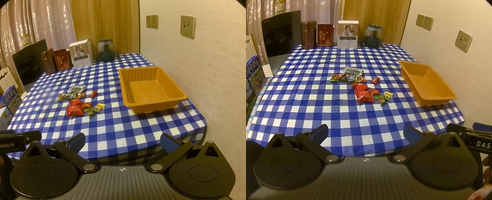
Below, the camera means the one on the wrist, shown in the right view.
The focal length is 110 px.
1. Where along the depth axis is pixel (321, 65), counting from the camera? No need to be exact.
Approximately 53 cm
2. Check: pixel (342, 10) nearer than 93 cm to camera? Reply YES or NO.
YES
3. Could you figure out which of the blue-and-white checked tablecloth at (307, 92) and pixel (346, 39) is farther away?
Pixel (346, 39)
4. How far into the scene is pixel (383, 123), counting from the camera? No need to be exact.
Approximately 33 cm
5. Range to pixel (282, 62)? No need to be exact.
Approximately 81 cm
